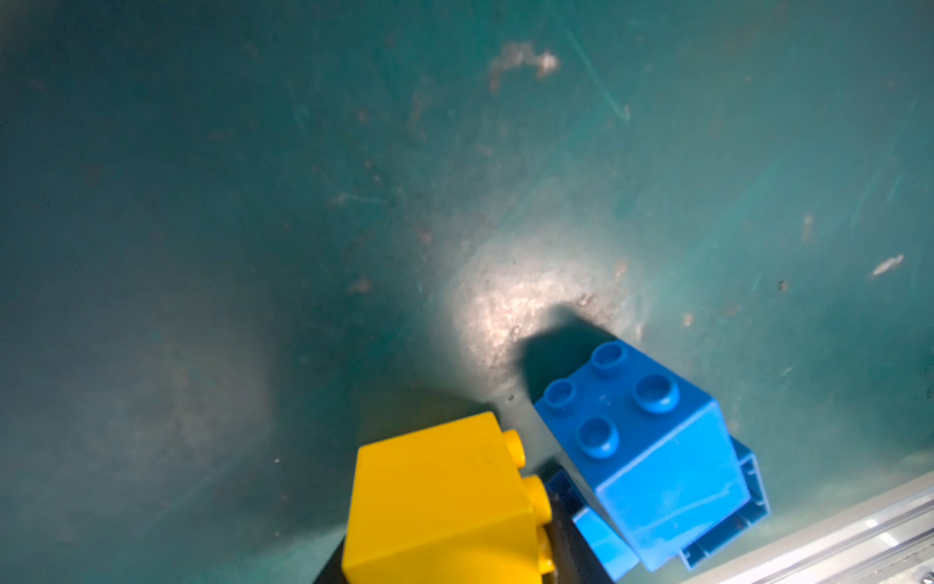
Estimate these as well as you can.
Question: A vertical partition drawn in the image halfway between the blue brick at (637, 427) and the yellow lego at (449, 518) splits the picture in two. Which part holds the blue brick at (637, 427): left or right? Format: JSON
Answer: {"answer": "right"}

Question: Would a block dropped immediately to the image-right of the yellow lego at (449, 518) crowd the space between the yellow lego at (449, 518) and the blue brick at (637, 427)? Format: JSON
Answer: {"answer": "yes"}

